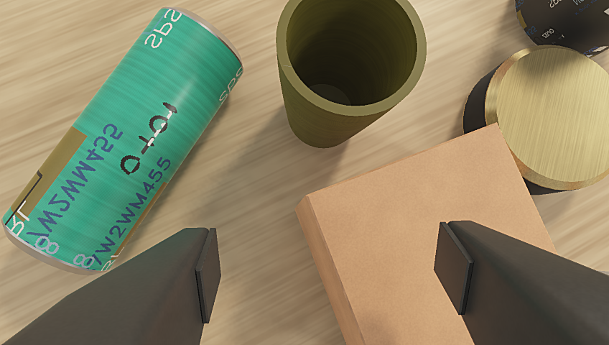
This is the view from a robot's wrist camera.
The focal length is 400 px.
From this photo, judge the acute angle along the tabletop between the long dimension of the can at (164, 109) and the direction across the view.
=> ~59°
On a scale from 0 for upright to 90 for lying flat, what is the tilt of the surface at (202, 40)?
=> ~68°
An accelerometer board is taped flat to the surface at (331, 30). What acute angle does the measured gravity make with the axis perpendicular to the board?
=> ~85°
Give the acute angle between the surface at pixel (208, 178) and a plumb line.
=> ~90°
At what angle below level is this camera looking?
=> ~80°
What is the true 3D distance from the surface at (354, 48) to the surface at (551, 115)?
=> ~12 centimeters
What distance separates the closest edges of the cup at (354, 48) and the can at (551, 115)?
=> ~6 centimeters
